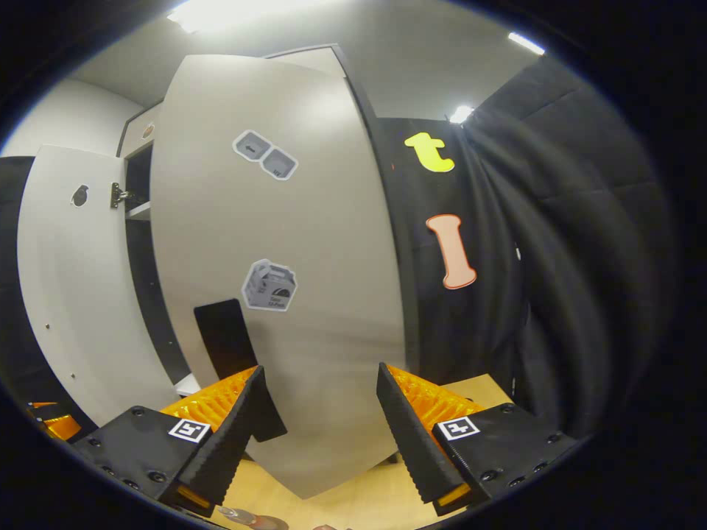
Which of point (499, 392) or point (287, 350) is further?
point (499, 392)

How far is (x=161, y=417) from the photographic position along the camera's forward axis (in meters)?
0.049

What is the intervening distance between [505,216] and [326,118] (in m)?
0.917

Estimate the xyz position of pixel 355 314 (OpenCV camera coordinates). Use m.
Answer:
(0.003, 0.066, 0.269)

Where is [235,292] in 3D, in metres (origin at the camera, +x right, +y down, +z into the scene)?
(-0.132, 0.035, 0.239)

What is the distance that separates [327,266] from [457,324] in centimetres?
75.7

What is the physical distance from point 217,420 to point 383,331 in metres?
0.231

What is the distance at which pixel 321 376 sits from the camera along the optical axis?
27.0 centimetres

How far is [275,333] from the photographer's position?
252 millimetres

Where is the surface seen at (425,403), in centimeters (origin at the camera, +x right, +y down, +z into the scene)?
(3.8, 7.5, 9.2)

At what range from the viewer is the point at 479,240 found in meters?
0.876

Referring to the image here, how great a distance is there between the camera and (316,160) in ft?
0.824

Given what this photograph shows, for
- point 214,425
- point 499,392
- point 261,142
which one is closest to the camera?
point 214,425

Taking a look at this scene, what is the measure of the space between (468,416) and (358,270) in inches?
8.27

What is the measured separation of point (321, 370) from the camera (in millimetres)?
269

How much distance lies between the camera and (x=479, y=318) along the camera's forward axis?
83.1 cm

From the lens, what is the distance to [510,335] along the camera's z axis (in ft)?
2.663

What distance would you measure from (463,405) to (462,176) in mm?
1106

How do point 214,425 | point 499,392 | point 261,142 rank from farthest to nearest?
point 499,392 > point 261,142 > point 214,425

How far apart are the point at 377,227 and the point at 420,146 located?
0.965 m

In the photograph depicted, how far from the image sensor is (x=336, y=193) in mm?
256

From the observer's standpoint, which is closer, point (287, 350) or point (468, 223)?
point (287, 350)

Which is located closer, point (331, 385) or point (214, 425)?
point (214, 425)
